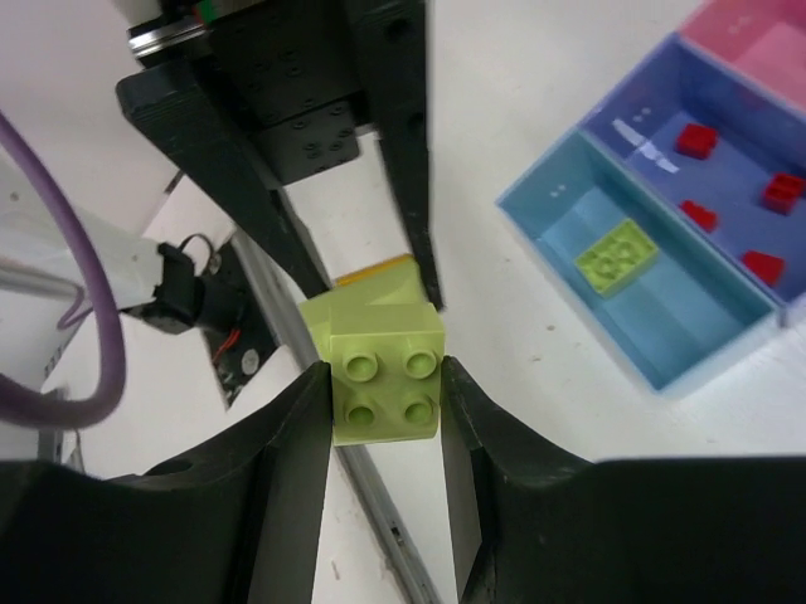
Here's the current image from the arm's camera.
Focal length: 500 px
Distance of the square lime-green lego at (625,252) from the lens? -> The z-distance from the camera to the square lime-green lego at (625,252) is 348 mm.
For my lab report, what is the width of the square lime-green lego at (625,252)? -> The width across the square lime-green lego at (625,252) works out to 50 mm.
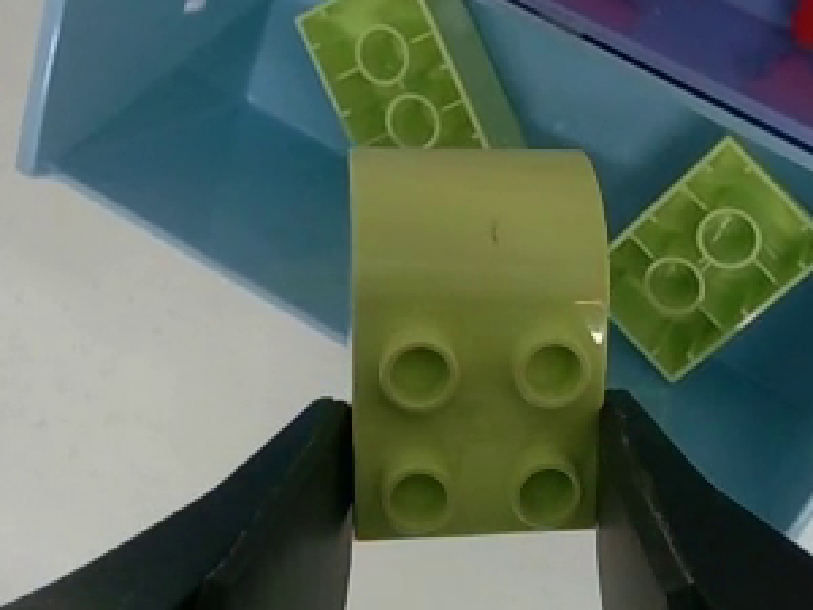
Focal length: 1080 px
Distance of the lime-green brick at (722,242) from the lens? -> The z-distance from the camera to the lime-green brick at (722,242) is 223 mm.
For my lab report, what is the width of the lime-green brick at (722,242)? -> The width across the lime-green brick at (722,242) works out to 31 mm.
